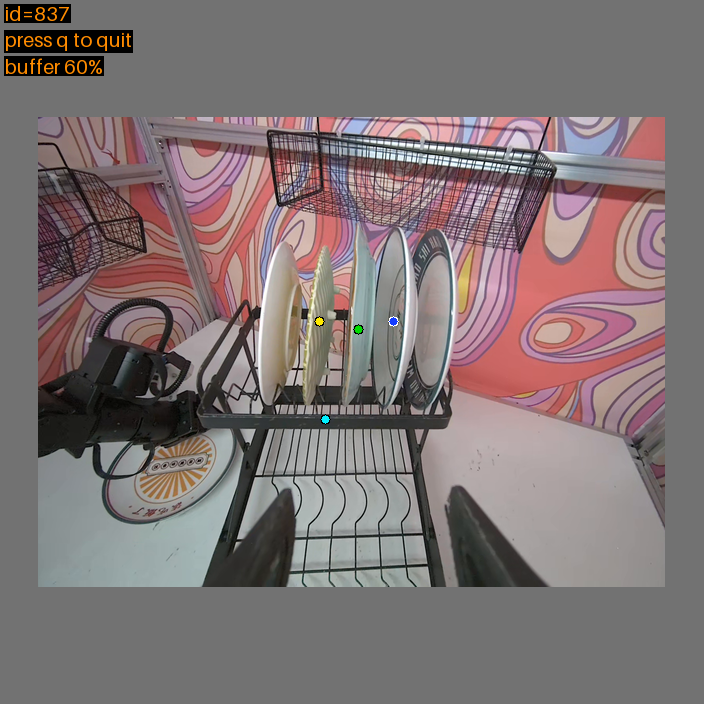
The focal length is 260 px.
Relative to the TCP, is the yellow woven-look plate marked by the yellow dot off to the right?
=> No.
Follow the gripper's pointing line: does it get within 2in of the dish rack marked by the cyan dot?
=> No.
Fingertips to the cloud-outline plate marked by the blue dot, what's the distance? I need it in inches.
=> 10.5in.
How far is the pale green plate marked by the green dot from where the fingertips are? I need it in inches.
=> 6.1in.
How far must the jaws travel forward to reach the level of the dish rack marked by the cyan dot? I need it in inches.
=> 5.9in.
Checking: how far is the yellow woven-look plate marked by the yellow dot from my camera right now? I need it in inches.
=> 9.8in.
